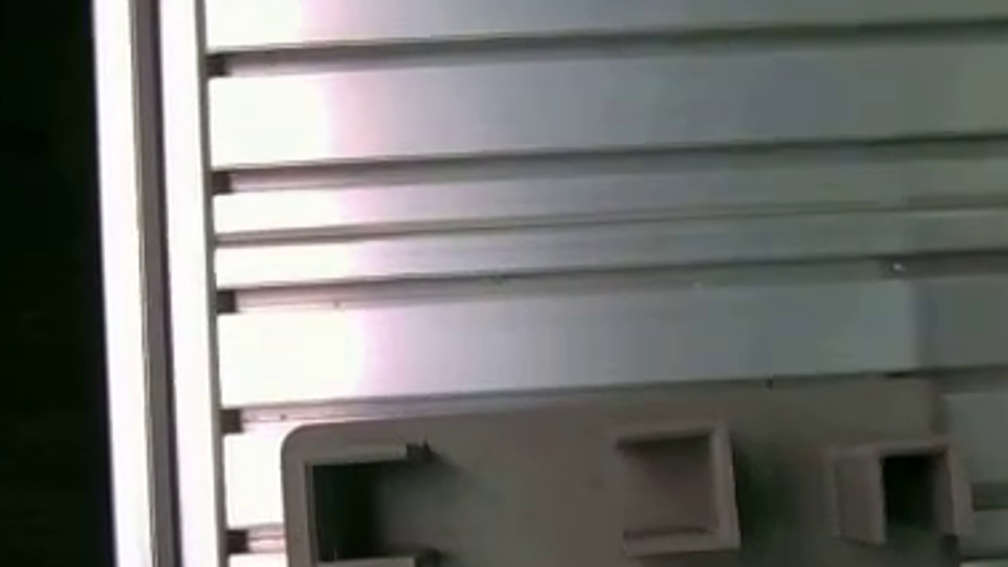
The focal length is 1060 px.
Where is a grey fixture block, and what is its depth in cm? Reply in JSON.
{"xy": [878, 509], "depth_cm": 30.7}
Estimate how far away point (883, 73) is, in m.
0.359
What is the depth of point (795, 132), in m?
0.357
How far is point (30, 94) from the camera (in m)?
1.183
